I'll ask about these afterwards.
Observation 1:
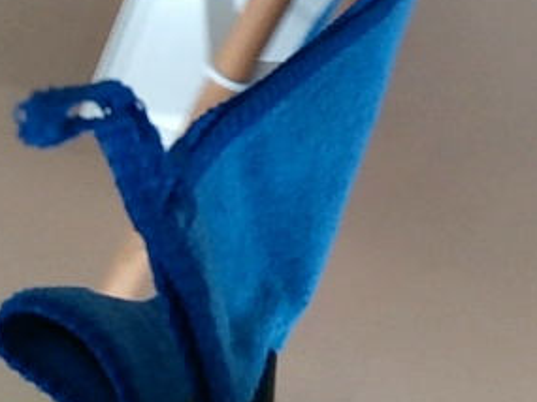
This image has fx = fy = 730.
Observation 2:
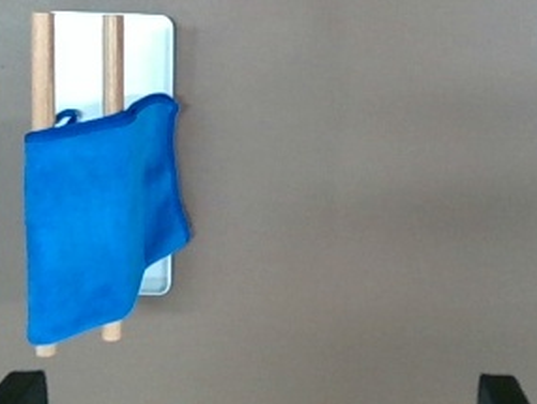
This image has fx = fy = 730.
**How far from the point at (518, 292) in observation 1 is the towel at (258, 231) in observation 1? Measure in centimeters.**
42.3 centimetres

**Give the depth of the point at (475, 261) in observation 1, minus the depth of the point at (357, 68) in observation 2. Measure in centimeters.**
-10.2 centimetres

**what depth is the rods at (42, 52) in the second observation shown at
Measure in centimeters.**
48.6 centimetres

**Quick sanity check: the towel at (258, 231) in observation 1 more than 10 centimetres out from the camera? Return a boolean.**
true

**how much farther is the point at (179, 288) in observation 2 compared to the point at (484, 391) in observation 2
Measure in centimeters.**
51.2 centimetres

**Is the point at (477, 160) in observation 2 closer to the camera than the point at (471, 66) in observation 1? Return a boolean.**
false

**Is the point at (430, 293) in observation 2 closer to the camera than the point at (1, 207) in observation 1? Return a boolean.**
false

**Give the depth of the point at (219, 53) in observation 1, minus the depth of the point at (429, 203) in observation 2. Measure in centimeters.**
-37.5 centimetres

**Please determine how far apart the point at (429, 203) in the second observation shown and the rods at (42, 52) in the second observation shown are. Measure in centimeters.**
34.8 centimetres

